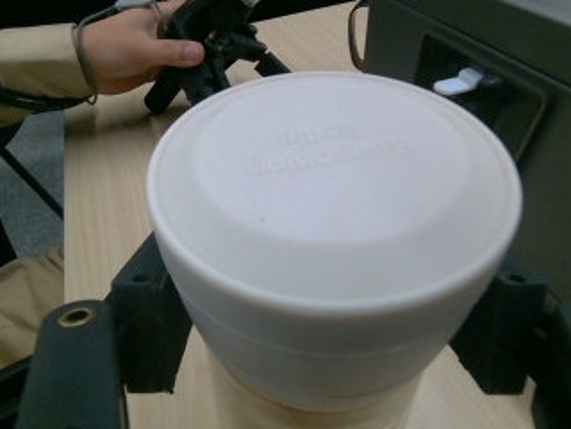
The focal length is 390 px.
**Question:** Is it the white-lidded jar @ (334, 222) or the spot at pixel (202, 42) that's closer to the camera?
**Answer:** white-lidded jar @ (334, 222)

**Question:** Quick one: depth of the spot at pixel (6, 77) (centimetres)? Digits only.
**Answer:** 22.1

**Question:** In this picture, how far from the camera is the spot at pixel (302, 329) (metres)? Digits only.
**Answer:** 0.047

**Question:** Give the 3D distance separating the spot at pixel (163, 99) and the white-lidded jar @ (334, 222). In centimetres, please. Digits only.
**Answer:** 26.5

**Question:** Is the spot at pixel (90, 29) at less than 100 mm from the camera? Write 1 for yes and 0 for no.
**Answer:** 0

